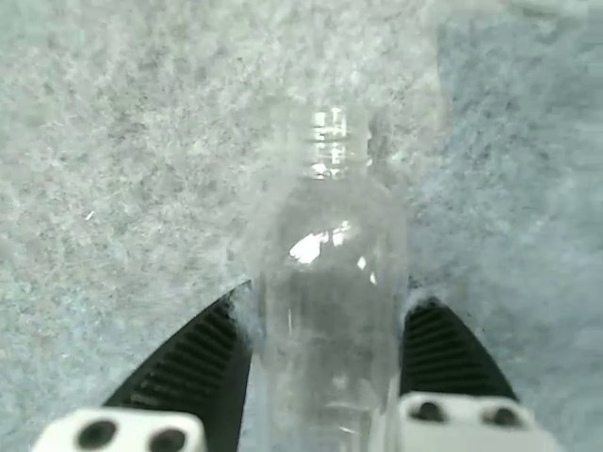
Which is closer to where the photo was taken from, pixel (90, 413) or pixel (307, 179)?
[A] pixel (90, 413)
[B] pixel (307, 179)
A
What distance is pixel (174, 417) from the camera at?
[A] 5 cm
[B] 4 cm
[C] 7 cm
C
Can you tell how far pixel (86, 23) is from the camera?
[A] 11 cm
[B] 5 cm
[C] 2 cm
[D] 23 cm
A
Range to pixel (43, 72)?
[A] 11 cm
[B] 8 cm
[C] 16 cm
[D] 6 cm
A
